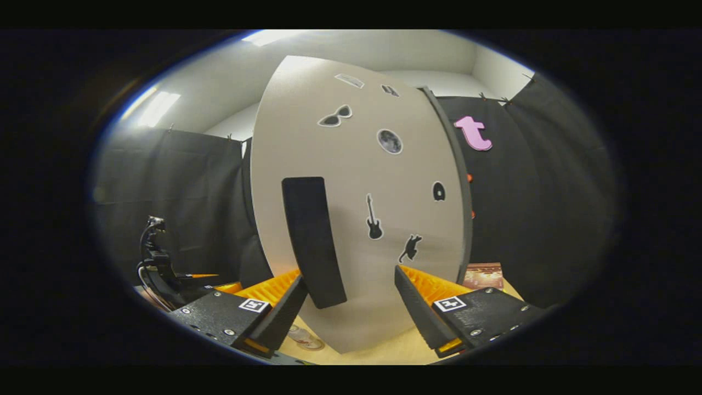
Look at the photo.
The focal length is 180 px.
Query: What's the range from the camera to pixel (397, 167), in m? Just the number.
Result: 0.208
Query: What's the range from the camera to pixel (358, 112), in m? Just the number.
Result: 0.192
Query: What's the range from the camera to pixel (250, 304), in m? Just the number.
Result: 0.062
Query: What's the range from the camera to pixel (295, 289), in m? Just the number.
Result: 0.099
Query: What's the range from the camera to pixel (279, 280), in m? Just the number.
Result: 0.108
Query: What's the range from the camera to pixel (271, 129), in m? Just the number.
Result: 0.132
